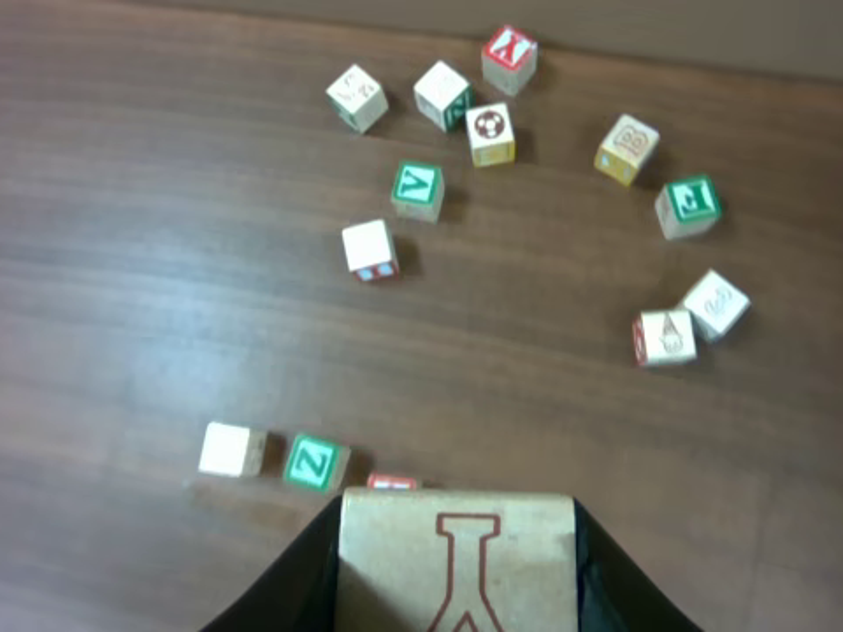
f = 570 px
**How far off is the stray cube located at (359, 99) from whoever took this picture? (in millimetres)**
Somewhere near 410 mm.

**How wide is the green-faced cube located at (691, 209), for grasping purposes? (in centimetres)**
It measures about 3.8 cm.

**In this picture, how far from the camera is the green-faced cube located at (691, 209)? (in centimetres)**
I'd say 37.1 cm.

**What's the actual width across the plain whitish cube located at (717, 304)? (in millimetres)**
I'd say 33 mm.

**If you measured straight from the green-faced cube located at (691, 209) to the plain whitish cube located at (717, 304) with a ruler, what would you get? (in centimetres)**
About 6.5 cm, straight-line.

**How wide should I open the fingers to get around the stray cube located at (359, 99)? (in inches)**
Looks like 1.5 in.

